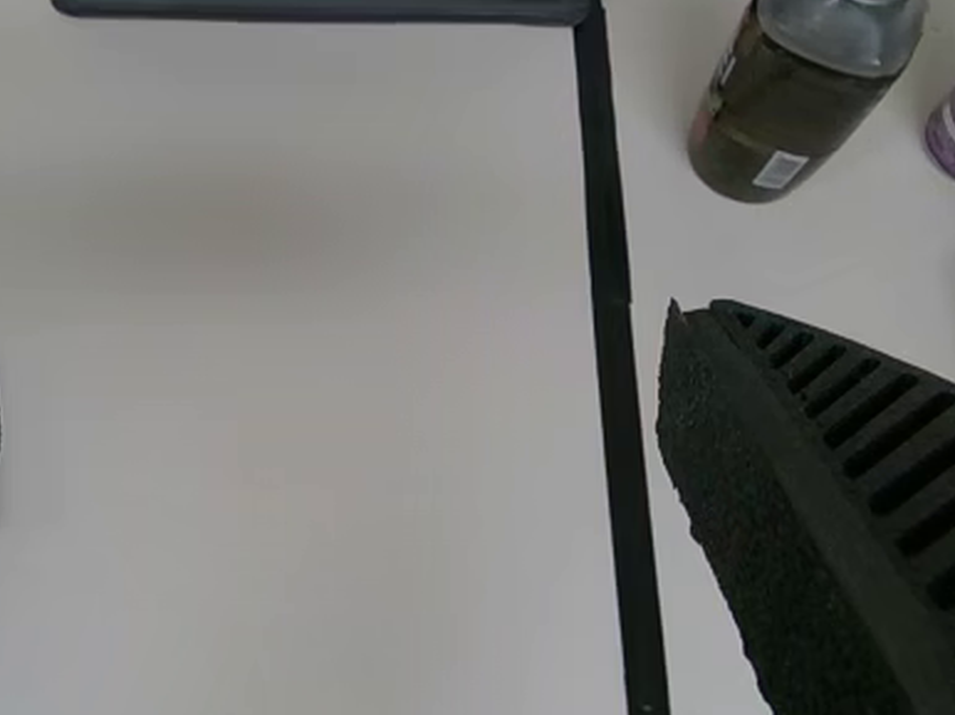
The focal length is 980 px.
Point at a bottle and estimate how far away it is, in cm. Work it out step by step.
Location: (832, 23)
Edges: (747, 7), (893, 80)
Span in pixels = √((893 - 747)² + (80 - 7)²) = 163 px
Actual span ≈ 6.5 cm
Distance from the camera = focal length · actual span / span in pixels = 980 · 6.5 / 163 = 39.1 cm
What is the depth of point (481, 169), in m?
0.503
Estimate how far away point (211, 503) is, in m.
0.429
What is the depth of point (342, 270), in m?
0.478
